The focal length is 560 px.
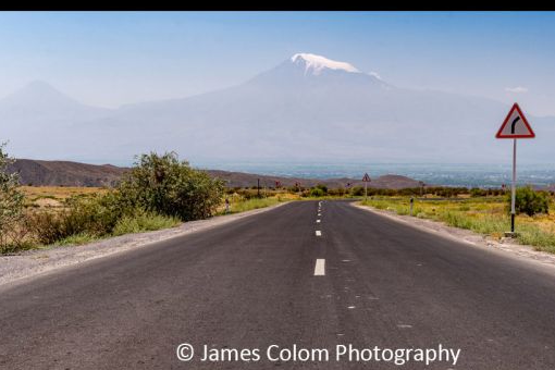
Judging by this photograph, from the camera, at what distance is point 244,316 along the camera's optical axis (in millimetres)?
6368

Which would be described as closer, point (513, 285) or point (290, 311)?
point (290, 311)

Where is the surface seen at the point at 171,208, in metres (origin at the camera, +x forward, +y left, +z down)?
(27.86, 5.18, 1.16)

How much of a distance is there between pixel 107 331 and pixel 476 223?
17671mm

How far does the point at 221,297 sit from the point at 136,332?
190cm

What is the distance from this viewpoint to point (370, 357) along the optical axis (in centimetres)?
473

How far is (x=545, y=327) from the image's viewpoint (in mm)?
5718

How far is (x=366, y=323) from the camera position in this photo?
19.4ft

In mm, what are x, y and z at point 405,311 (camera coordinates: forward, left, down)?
(6486, -1514, 1501)

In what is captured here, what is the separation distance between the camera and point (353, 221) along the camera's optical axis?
81.9 feet

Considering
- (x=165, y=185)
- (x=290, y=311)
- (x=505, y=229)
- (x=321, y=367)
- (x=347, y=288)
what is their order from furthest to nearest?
(x=165, y=185), (x=505, y=229), (x=347, y=288), (x=290, y=311), (x=321, y=367)

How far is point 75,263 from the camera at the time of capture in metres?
11.6

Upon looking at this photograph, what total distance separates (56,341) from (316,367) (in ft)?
8.54

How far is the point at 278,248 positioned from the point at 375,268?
3.94 meters

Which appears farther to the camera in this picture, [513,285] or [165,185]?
[165,185]

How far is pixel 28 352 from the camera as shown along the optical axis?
5.11 m

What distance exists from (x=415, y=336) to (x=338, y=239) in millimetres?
10594

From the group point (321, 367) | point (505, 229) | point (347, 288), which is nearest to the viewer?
point (321, 367)

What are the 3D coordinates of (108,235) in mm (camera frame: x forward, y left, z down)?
(19265, 5683, 1716)

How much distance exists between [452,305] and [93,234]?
1486cm

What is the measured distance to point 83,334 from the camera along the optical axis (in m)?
5.67

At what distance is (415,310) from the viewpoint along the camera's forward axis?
6.54m

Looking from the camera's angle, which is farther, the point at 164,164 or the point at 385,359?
the point at 164,164
